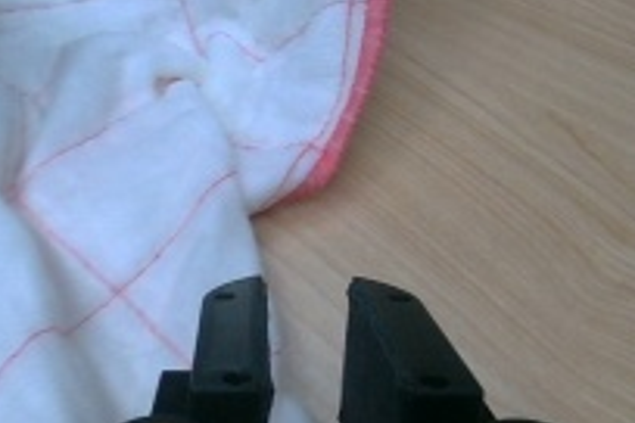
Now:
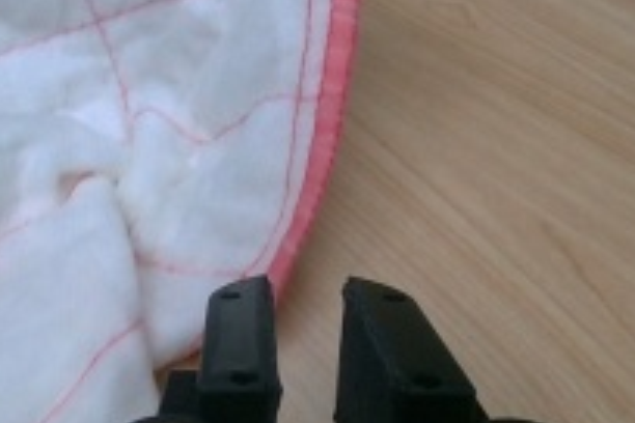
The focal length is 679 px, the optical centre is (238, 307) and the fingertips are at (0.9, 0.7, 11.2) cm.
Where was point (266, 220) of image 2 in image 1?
[326, 102]
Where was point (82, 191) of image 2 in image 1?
[174, 88]
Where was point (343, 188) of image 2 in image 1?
[382, 92]
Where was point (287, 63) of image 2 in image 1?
out of view
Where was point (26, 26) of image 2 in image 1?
out of view
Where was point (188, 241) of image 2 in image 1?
[262, 124]
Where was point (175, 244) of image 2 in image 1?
[251, 128]
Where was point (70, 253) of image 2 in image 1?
[173, 125]
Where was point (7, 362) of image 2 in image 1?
[131, 206]
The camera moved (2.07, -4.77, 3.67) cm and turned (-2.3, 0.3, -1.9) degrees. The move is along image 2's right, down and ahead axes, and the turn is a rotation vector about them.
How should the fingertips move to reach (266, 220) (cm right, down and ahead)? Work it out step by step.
Match in image 1: (326, 102)
Lens distortion: small
With the camera's turn undone = (326, 102) rotated by (2.3, -0.3, 1.9) degrees = (331, 75)
Disparity in y = 75 - 220 = -145 px
Pixels from centre = 75 - 307 = -232 px
Depth = (focal length · move down - pixels from centre · move ahead) / disparity = (679 · (-4.77) - (-232) · 3.67) / (-145) = (-3238.83 - (-851.44)) / (-145) = -2387.39 / (-145) = 16.5 cm
Right of the camera = (x - centre x) · depth / focal length = (266 - 238) · 16.5 / 679 = 0.7 cm
Down from the camera = (y - centre y) · depth / focal length = (220 - 307) · 16.5 / 679 = -2.1 cm
Offset = (right, down, depth) - fingertips = (0.7, -2.1, 16.5) - (0.9, 0.7, 11.2) = (-0.2, -2.8, 5.3) cm
If I closed now, would that point be between the fingertips? no
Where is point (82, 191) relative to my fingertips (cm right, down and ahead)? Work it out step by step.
Match in image 1: (174, 88)
Lens distortion: small
With the camera's turn undone = (174, 88) rotated by (2.3, -0.3, 1.9) degrees = (177, 55)
Disparity in y = 55 - 191 = -136 px
Pixels from centre = 55 - 307 = -252 px
Depth = (focal length · move down - pixels from centre · move ahead) / disparity = (679 · (-4.77) - (-252) · 3.67) / (-136) = (-3238.83 - (-924.84)) / (-136) = -2313.99 / (-136) = 17.0 cm
Right of the camera = (x - centre x) · depth / focal length = (82 - 238) · 17.0 / 679 = -3.9 cm
Down from the camera = (y - centre y) · depth / focal length = (191 - 307) · 17.0 / 679 = -2.9 cm
Offset = (right, down, depth) - fingertips = (-3.9, -2.9, 17.0) - (0.9, 0.7, 11.2) = (-4.8, -3.6, 5.8) cm
If I closed now, would that point be between the fingertips? no
